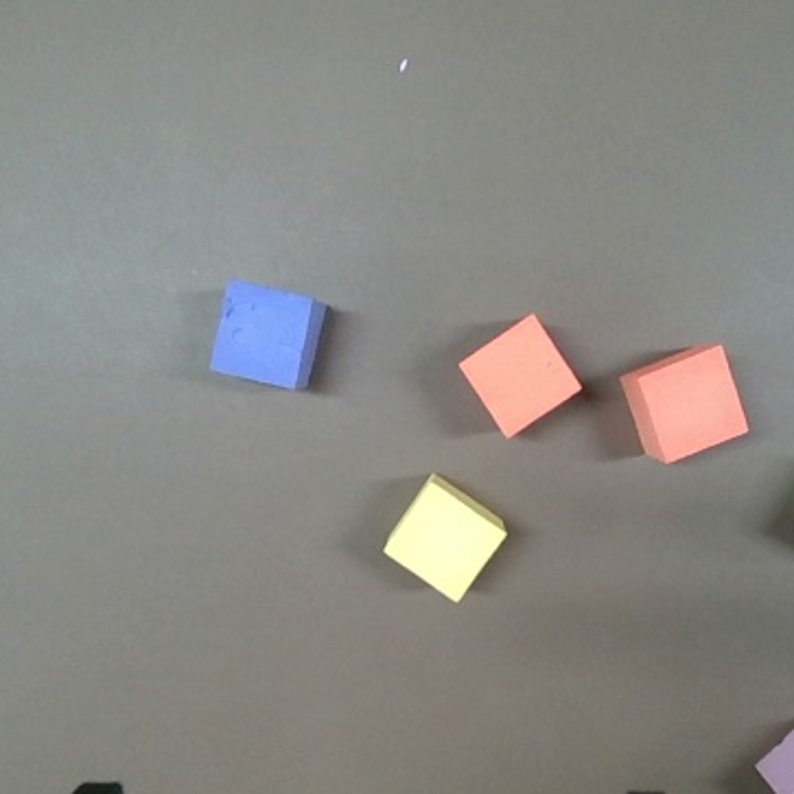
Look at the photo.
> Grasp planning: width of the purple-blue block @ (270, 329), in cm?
Around 6.5 centimetres
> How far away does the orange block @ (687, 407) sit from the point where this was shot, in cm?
Around 56.9 centimetres
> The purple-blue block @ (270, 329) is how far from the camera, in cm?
Around 56.4 centimetres
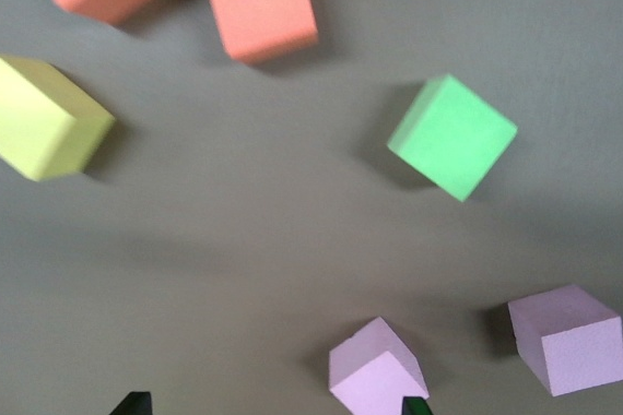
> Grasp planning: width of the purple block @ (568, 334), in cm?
Around 8.6 centimetres
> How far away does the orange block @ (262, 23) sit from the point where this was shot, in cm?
Around 26.8 centimetres
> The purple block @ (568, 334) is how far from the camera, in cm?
Around 32.7 centimetres
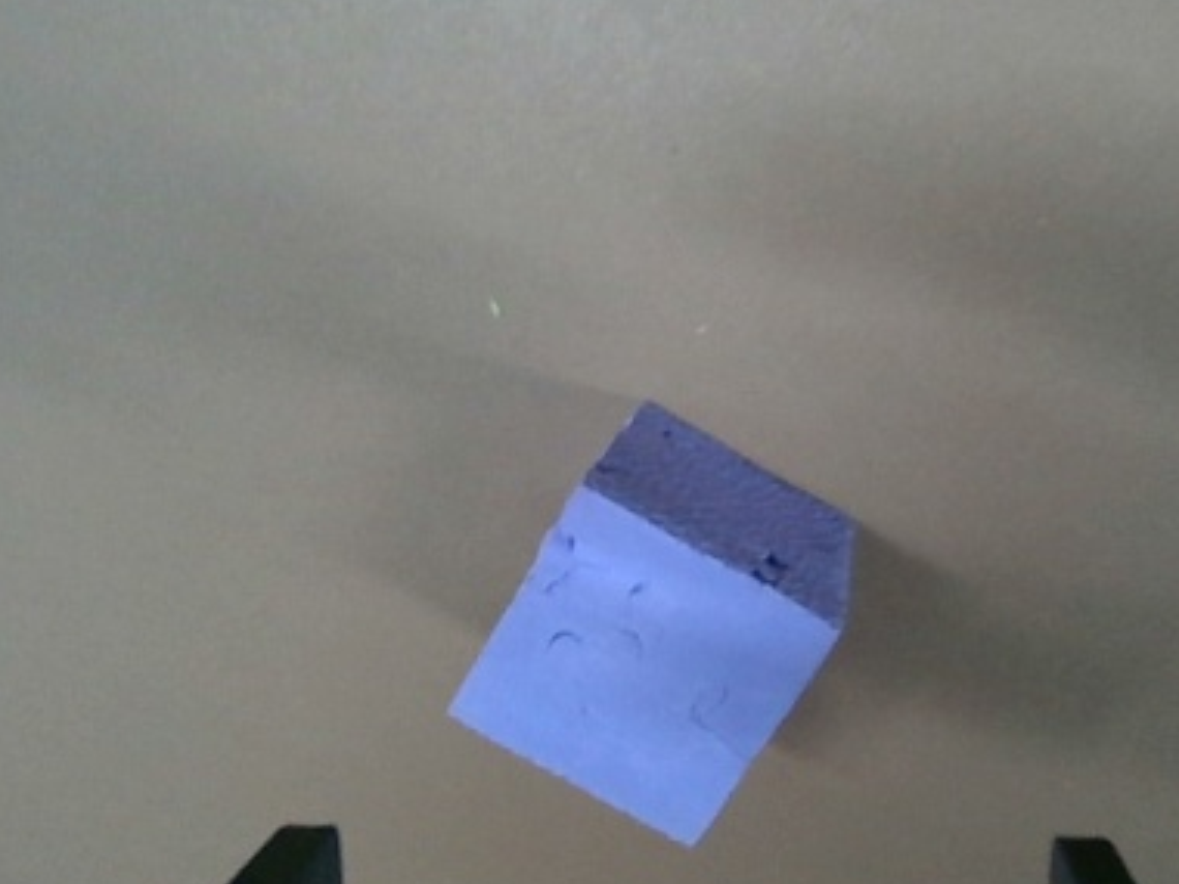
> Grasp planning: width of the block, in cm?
Around 5.8 centimetres
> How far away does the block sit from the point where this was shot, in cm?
Around 23.7 centimetres
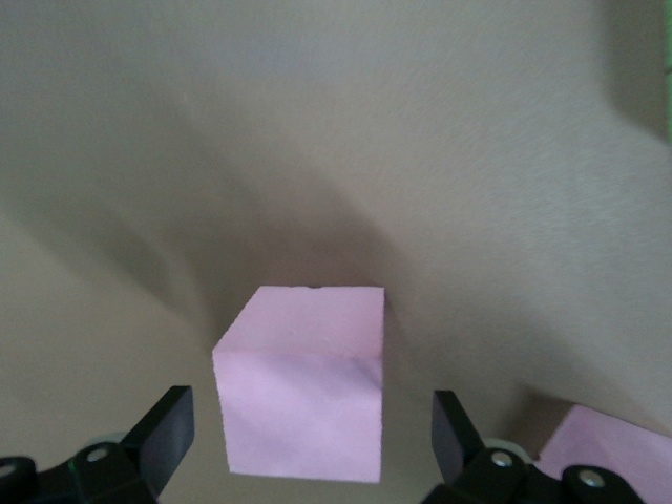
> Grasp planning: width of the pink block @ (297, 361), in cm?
Around 6.0 centimetres
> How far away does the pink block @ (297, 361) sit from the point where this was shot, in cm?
Around 14.3 centimetres
